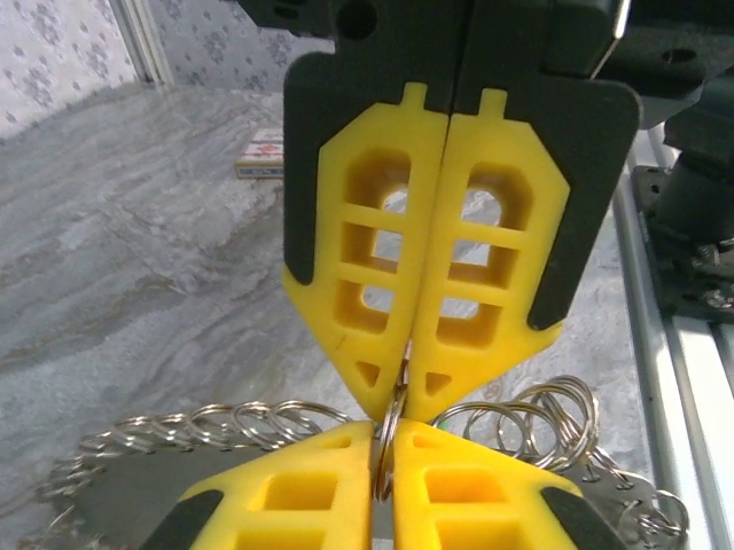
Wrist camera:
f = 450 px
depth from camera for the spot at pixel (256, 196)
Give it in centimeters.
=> 44.6cm or so.
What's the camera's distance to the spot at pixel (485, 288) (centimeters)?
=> About 7.8cm from the camera.
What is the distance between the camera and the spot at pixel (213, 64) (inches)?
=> It's about 29.4in away.
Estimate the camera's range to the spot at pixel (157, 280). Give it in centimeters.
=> It's roughly 36.2cm from the lens.
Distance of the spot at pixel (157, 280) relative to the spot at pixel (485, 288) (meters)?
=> Just about 0.343m.
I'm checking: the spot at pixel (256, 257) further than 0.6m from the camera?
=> No.
